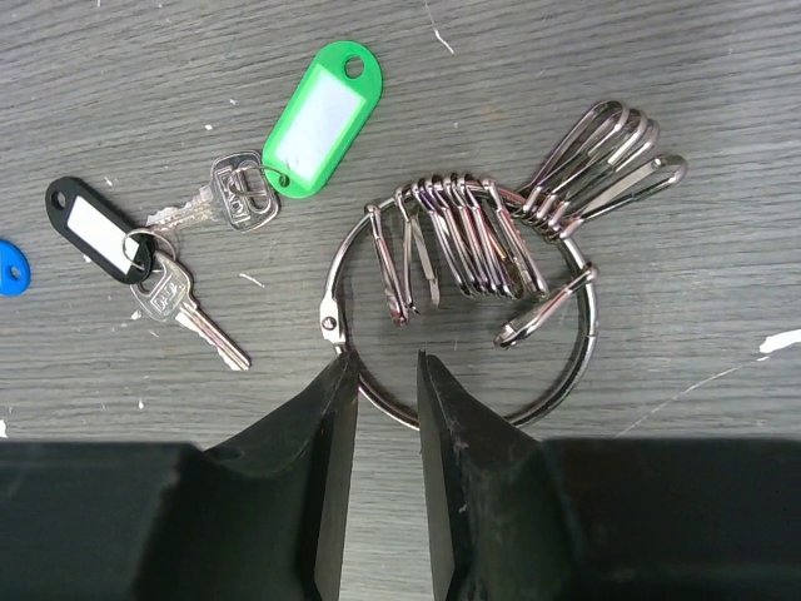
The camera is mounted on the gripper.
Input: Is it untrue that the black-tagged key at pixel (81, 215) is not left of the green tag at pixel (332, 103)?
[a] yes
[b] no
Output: [a]
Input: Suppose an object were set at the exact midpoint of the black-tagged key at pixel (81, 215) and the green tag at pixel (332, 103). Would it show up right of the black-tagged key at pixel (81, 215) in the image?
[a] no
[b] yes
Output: [b]
